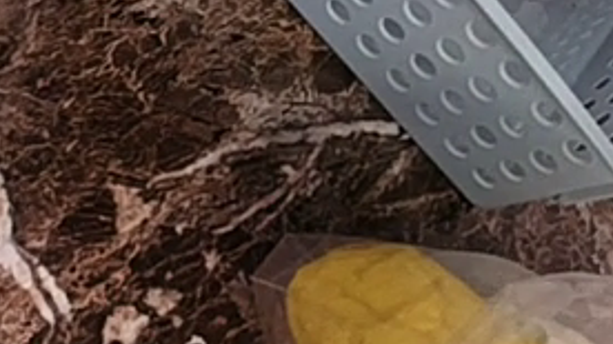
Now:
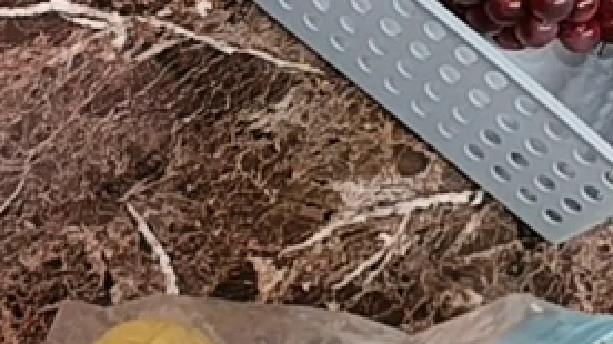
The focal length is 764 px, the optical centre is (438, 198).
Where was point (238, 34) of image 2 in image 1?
out of view
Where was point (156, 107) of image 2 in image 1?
out of view
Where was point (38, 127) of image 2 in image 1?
out of view
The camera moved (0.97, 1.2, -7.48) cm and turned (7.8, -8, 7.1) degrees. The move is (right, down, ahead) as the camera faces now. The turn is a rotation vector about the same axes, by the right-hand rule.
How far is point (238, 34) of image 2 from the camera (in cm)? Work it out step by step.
Same point in image 1: out of view, so can't triangulate
Depth by eye ≈ 32.8 cm
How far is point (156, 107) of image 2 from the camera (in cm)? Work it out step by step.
Same point in image 1: out of view, so can't triangulate
Depth by eye ≈ 30.0 cm
